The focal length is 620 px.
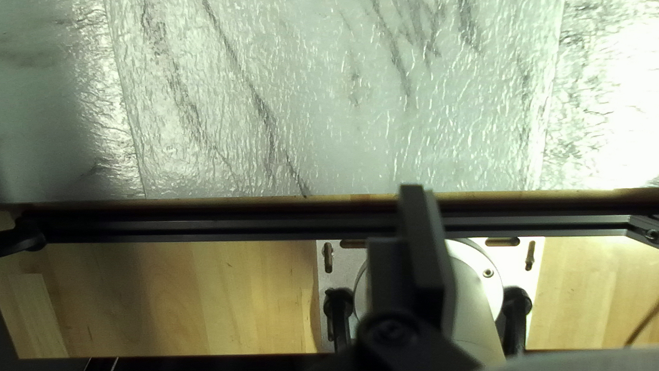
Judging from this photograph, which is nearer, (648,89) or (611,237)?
(648,89)

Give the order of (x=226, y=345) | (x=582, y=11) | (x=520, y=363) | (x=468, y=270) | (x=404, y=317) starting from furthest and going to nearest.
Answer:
(x=226, y=345) → (x=468, y=270) → (x=582, y=11) → (x=404, y=317) → (x=520, y=363)

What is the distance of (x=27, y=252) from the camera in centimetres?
54.0

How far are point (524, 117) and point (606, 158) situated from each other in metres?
0.073

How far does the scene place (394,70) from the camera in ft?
1.479

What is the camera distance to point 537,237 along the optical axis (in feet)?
1.671

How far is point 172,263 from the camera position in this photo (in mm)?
539

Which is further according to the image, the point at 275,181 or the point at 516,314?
the point at 516,314

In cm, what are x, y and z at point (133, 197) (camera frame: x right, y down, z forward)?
(-15.2, 1.0, 50.3)

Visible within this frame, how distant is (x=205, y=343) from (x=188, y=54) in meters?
0.270

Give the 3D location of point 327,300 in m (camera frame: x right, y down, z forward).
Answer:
(-0.001, 0.098, 0.540)

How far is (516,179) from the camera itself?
487 millimetres

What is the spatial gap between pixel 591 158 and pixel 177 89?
0.307 m

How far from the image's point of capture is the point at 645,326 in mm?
558

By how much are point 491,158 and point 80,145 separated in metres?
0.306

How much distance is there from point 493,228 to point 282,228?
16.3 centimetres

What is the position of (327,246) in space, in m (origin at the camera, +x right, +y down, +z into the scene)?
(-0.001, 0.050, 0.519)

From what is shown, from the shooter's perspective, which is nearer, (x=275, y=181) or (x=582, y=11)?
(x=582, y=11)

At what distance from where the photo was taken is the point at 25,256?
1.782 feet

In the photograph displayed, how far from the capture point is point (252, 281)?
546 millimetres

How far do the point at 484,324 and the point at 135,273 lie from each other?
291 mm

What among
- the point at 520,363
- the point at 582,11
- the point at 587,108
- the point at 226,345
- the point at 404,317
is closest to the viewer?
the point at 520,363

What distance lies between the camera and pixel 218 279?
1.791ft
